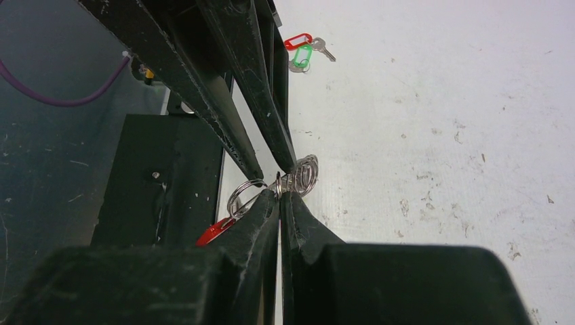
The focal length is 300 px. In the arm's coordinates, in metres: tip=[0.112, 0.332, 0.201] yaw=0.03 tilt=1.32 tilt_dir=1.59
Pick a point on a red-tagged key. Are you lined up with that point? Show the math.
Red-tagged key: at (300, 40)
Spot straight below the gripper: (275, 256)
Offset right in the image ≈ 0.035 m
Offset up in the image ≈ 0.329 m
Image right, in the arm's axes = (cos(yaw), sin(yaw)) = (cos(0.03), sin(0.03)) = (1.000, 0.030)
Image up, in the arm's axes = (-sin(yaw), cos(yaw)) = (-0.030, 1.000)
Move = offset right × image right + offset up × image up = 0.035 × (1.000, 0.030) + 0.329 × (-0.030, 1.000) = (0.025, 0.330) m
Goal = tip + move = (0.112, 0.332) + (0.025, 0.330) = (0.137, 0.662) m
Length of the move = √(0.025² + 0.330²) = 0.331 m
Lined up (within 0.02 m)? 0.331 ≥ 0.02, so no
